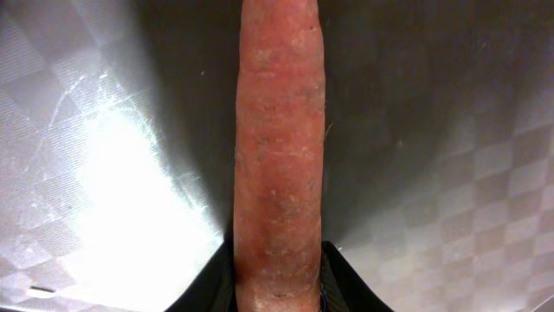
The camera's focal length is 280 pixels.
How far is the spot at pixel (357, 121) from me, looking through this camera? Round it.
3 in

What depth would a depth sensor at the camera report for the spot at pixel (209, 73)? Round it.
3 in

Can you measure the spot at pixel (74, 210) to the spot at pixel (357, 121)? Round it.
3 in

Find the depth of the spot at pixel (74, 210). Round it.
3 in

